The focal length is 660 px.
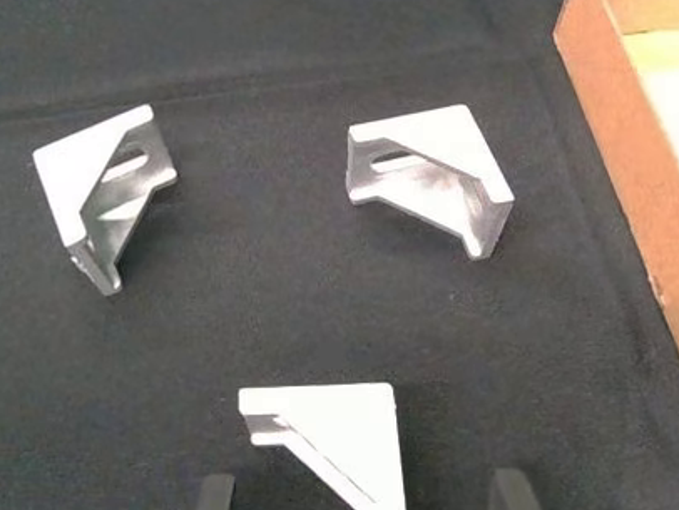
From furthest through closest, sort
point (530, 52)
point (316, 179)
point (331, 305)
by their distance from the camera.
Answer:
point (530, 52) > point (316, 179) > point (331, 305)

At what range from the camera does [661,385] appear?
0.20m

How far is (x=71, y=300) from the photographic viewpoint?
0.21m

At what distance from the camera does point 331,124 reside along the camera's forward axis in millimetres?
250

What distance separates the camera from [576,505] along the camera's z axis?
18.9 cm

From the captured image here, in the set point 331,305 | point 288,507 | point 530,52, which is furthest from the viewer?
point 530,52

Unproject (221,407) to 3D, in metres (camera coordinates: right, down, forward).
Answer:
(-0.036, 0.047, 0.200)

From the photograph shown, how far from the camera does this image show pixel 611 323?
21.5cm

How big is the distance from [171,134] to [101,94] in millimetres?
36

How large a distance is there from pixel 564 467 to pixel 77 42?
0.791ft

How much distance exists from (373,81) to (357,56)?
0.048 feet

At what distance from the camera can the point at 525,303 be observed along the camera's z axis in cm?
21.8

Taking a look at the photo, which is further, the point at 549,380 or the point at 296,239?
the point at 296,239

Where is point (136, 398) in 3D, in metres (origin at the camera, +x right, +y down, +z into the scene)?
(-0.063, 0.045, 0.201)

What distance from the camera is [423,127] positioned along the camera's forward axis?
0.21 meters

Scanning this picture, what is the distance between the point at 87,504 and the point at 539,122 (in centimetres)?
20.3

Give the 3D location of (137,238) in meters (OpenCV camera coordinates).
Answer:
(-0.070, -0.006, 0.226)

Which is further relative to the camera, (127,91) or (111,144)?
(127,91)

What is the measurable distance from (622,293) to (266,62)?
15.8 cm

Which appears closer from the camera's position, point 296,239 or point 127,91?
point 296,239

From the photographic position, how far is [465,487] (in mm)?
191

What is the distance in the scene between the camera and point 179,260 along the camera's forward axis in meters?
0.22

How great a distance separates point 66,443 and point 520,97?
0.20m
